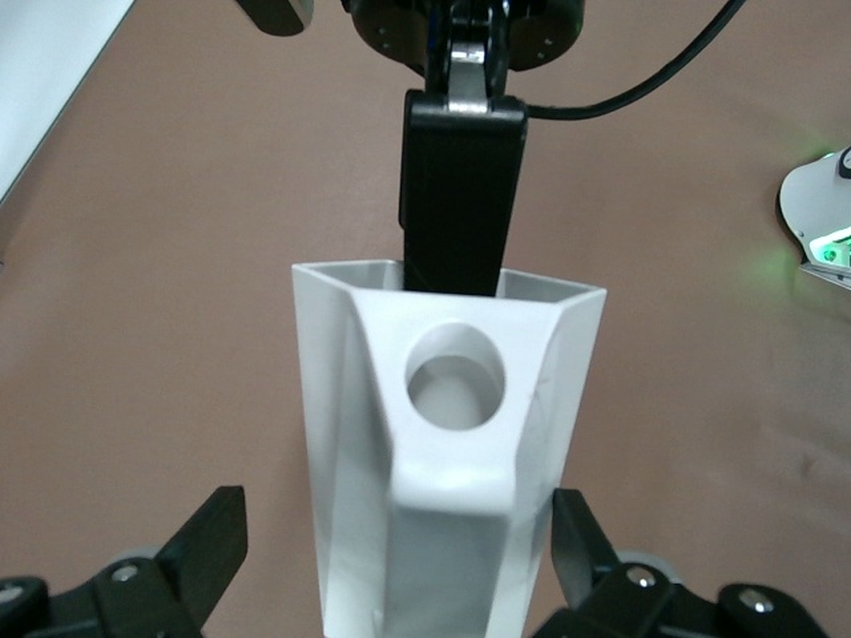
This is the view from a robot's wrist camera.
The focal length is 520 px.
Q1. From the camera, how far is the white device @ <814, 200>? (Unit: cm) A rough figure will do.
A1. around 72cm

